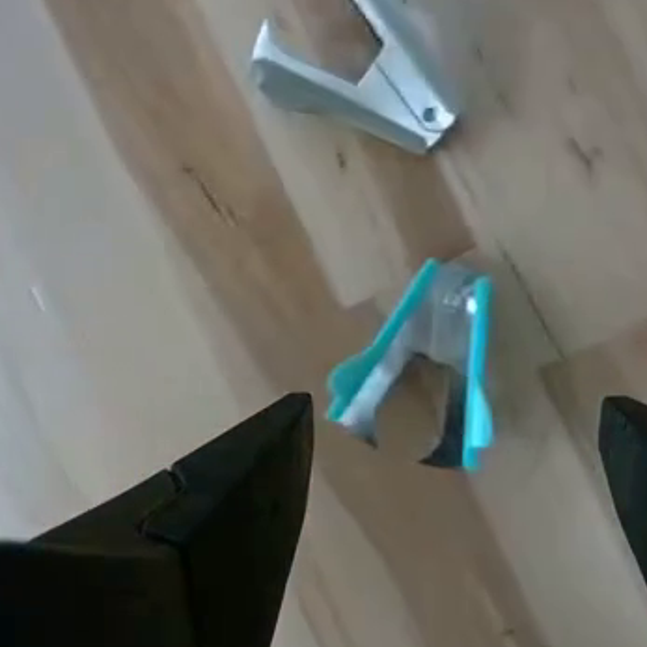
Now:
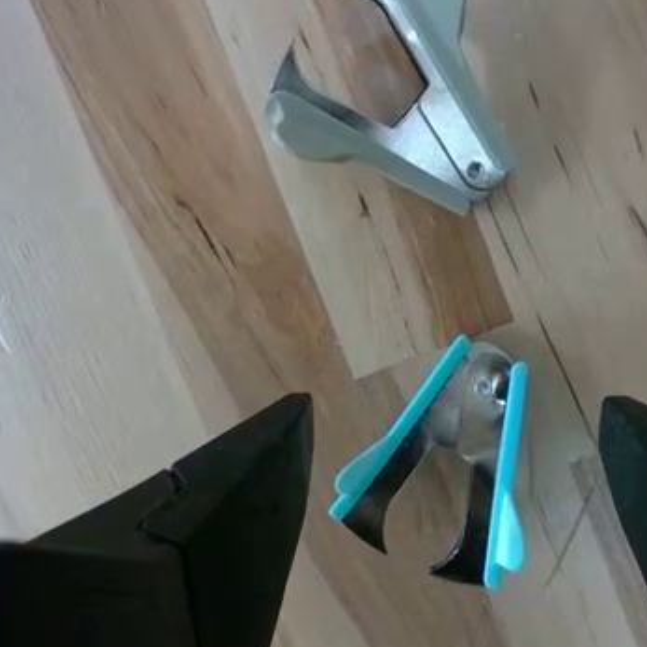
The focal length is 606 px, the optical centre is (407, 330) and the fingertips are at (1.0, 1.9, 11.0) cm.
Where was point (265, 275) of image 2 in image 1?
[261, 226]
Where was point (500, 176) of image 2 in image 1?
[451, 119]
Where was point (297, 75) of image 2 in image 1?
[273, 43]
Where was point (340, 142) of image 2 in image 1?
[314, 99]
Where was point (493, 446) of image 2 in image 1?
[464, 354]
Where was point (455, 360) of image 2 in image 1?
[426, 279]
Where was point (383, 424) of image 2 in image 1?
[367, 342]
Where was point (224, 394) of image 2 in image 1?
[234, 338]
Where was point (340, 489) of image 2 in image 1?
[334, 389]
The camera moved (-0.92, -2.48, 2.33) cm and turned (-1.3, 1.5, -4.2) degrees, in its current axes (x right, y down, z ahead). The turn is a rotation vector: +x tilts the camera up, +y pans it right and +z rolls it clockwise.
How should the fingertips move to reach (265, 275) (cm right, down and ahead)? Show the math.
Same point in image 1: (261, 226)
Lens distortion: small
Without the rotation = (261, 226) rotated by (1.3, -1.5, 4.2) degrees = (252, 200)
Disparity in y = 200 - 275 = -75 px
Pixels from centre = 200 - 330 = -130 px
Depth = (focal length * move down - pixels from centre * move ahead) / disparity = (606 * (-2.48) - (-130) * 2.33) / (-75) = (-1502.88 - (-302.9)) / (-75) = -1199.98 / (-75) = 16.0 cm
Right of the camera = (x - centre x) * depth / focal length = (265 - 407) * 16.0 / 606 = -3.7 cm
Down from the camera = (y - centre y) * depth / focal length = (275 - 330) * 16.0 / 606 = -1.5 cm
From the fingertips = (right, down, depth) - fingertips = (-3.7, -1.5, 16.0) - (1.0, 1.9, 11.0) = (-4.7, -3.4, 5.0) cm
Between the fingers? no
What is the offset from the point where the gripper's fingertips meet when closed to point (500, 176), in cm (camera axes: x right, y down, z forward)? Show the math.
Same point in image 1: (451, 119)
Lens distortion: small
Without the rotation = (451, 119) rotated by (1.3, -1.5, 4.2) degrees = (451, 107)
Disparity in y = 107 - 176 = -69 px
Pixels from centre = 107 - 330 = -223 px
Depth = (focal length * move down - pixels from centre * move ahead) / disparity = (606 * (-2.48) - (-223) * 2.33) / (-69) = (-1502.88 - (-519.59)) / (-69) = -983.29 / (-69) = 14.3 cm
Right of the camera = (x - centre x) * depth / focal length = (500 - 407) * 14.3 / 606 = 2.2 cm
Down from the camera = (y - centre y) * depth / focal length = (176 - 330) * 14.3 / 606 = -3.6 cm
From the fingertips = (right, down, depth) - fingertips = (2.2, -3.6, 14.3) - (1.0, 1.9, 11.0) = (1.2, -5.5, 3.3) cm
Between the fingers? no
